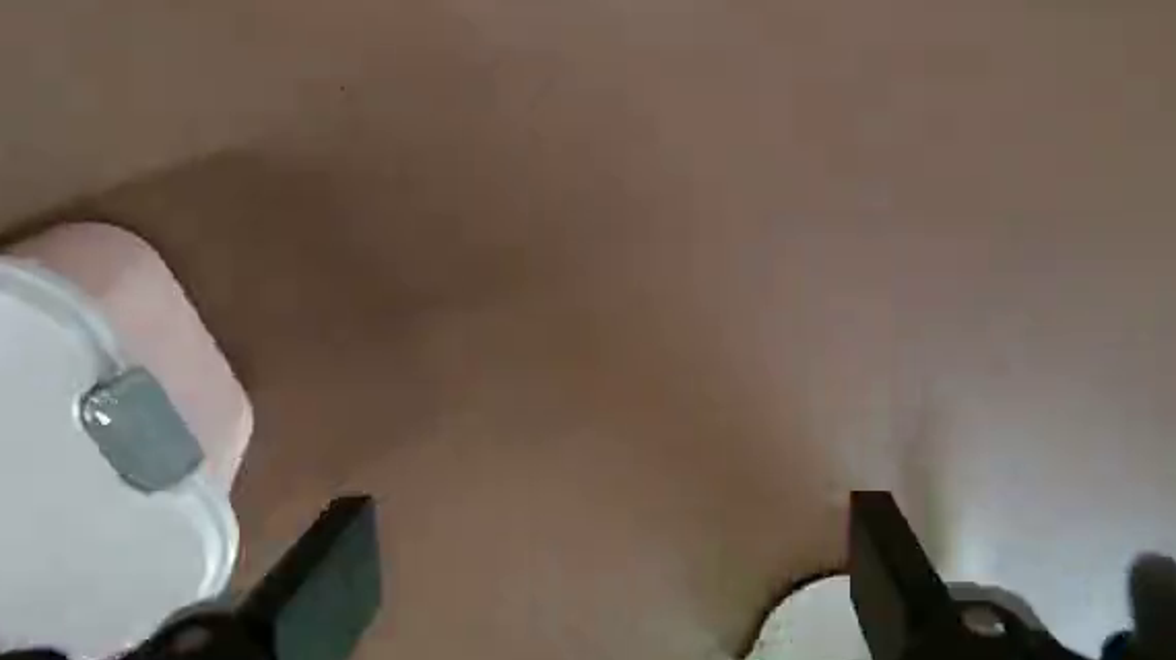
Input: What's the biggest dimension of the grey clip? (Unit: millimetres)
Output: 70 millimeters
Input: Work out how far the grey clip is from the camera's viewpoint. (Unit: millimetres)
Output: 423 millimeters
